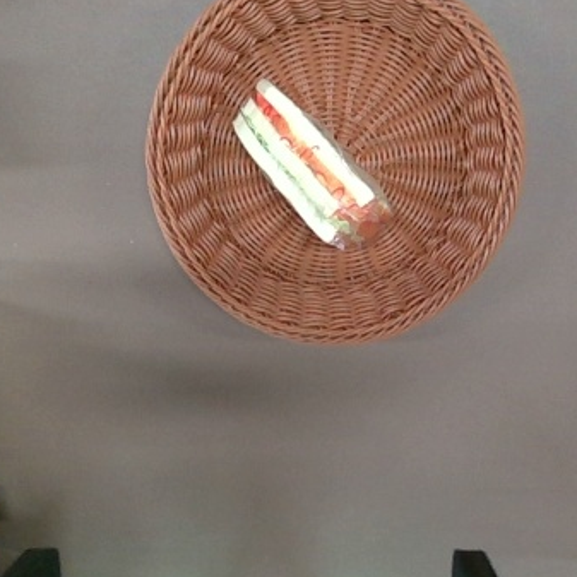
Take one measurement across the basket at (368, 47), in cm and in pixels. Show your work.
Physical size ~ 28.9 cm
Edge pixels: (148, 148), (523, 148)
Size in pixels = 523 - 148 = 375 px
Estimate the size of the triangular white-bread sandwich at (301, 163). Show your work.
Physical size ~ 14.5 cm
Edge pixels: (243, 105), (374, 236)
Size in pixels = sqrt((374 - 243)**2 + (236 - 105)**2) = 185 px
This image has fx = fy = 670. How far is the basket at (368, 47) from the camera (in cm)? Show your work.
Distance from the camera = focal length * physical size / size in pixels = 670 * 28.9 / 375 = 51.6 cm
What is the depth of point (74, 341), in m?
0.623
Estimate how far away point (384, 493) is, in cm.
68.0
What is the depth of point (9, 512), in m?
0.686
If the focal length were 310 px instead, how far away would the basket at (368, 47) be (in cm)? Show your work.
Distance from the camera = focal length * physical size / size in pixels = 310 * 28.9 / 375 = 23.9 cm
